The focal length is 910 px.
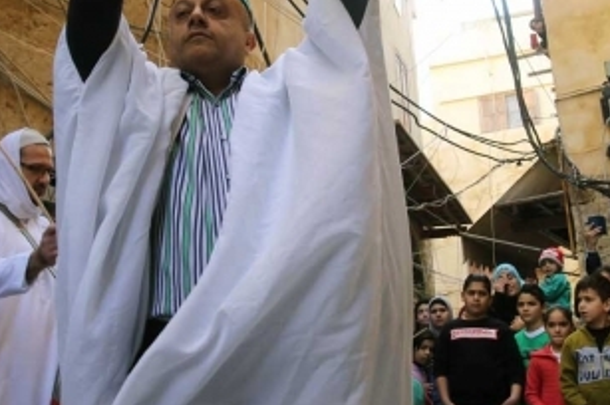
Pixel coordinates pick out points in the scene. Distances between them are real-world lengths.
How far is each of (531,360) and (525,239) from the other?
41.8ft

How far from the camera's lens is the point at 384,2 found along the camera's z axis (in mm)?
18064

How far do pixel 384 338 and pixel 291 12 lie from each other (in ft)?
28.1

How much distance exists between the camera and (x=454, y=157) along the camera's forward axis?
2913cm

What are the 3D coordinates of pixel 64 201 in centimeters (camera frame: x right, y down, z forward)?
(-51, 0, 195)

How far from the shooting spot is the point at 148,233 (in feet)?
6.26

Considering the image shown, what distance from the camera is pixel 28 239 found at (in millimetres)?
4156

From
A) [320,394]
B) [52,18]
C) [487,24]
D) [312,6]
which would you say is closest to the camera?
[320,394]

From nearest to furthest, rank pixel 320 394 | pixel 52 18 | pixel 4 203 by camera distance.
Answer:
pixel 320 394, pixel 4 203, pixel 52 18

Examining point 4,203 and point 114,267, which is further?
point 4,203

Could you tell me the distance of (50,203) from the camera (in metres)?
4.87

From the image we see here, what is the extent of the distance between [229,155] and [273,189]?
0.21m

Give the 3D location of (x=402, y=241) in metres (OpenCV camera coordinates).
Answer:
(0.21, 0.08, 1.98)

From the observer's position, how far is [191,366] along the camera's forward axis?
167cm

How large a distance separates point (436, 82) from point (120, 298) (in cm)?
3185

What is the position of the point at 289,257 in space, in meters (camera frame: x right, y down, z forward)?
(-0.03, 0.10, 1.71)

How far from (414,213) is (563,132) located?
130 inches

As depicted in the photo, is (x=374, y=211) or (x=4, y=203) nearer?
(x=374, y=211)

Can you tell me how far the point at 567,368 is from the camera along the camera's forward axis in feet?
19.1

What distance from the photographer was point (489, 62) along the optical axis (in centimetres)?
3187

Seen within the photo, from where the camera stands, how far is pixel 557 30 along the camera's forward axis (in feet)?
45.1

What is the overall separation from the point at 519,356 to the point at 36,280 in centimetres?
369

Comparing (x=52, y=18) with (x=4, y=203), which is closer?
(x=4, y=203)
